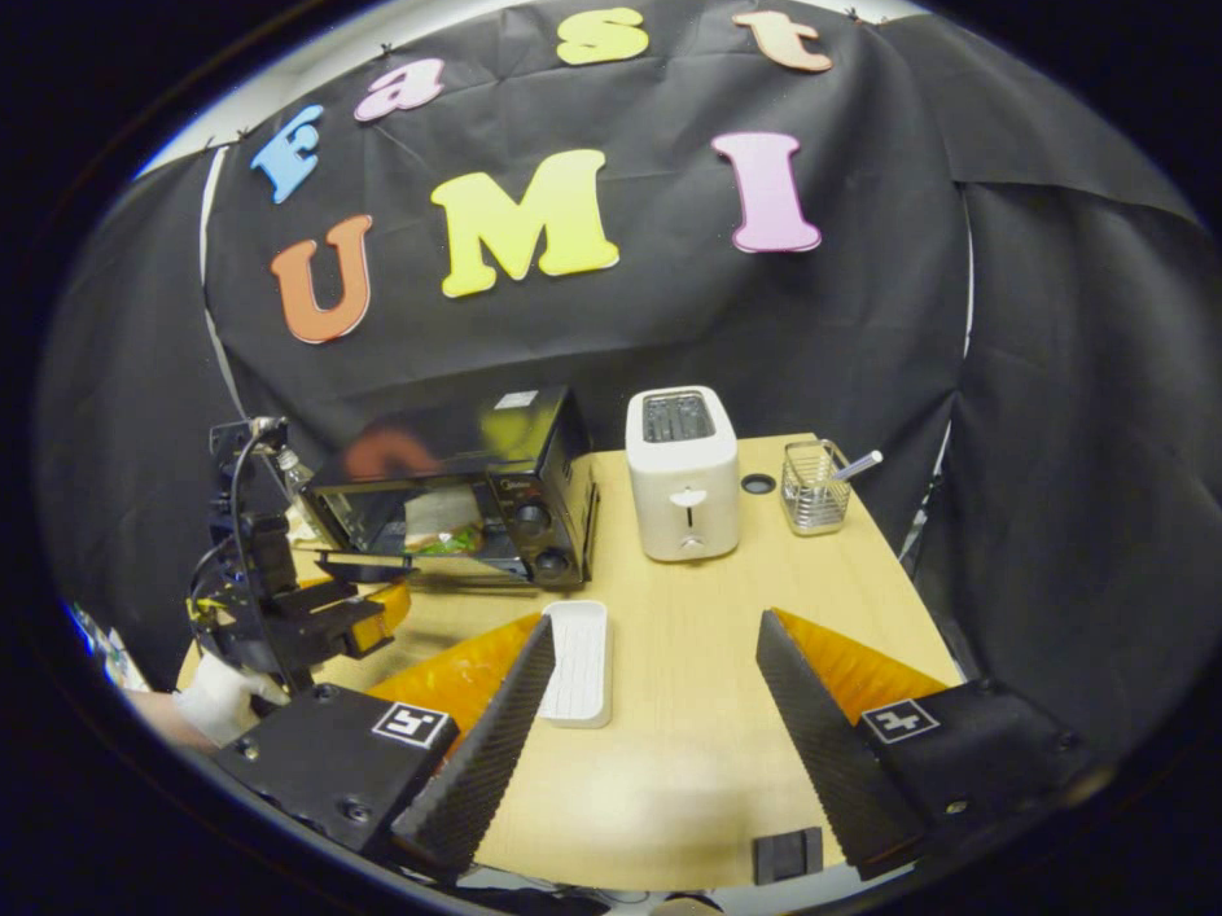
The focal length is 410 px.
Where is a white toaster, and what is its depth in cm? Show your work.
Position in the image: (682, 441)
Opposite edges: (630, 479), (738, 468)
Span in pixels = √((738 − 630)² + (479 − 468)²) = 109 px
True span ≈ 11.9 cm
Distance from the camera = focal length × true span / span in pixels = 410 × 11.9 / 109 = 44.8 cm
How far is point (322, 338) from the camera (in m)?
0.731
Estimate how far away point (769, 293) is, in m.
0.698
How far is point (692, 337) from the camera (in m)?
0.751
